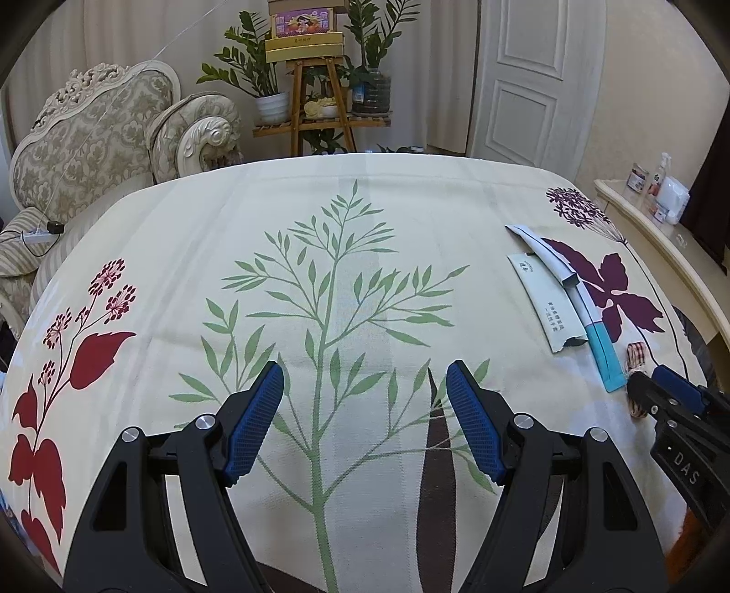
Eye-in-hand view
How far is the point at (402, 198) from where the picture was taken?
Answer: Approximately 25.8 centimetres
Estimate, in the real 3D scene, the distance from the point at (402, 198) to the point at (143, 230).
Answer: Approximately 29.5 centimetres
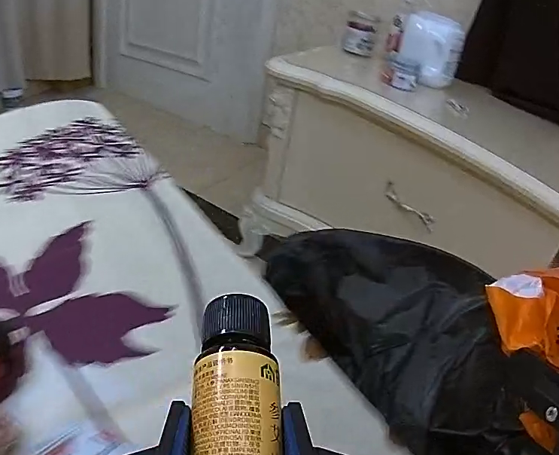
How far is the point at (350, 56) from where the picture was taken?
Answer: Approximately 103.7 centimetres
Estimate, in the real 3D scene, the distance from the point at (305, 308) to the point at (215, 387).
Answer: Approximately 28.3 centimetres
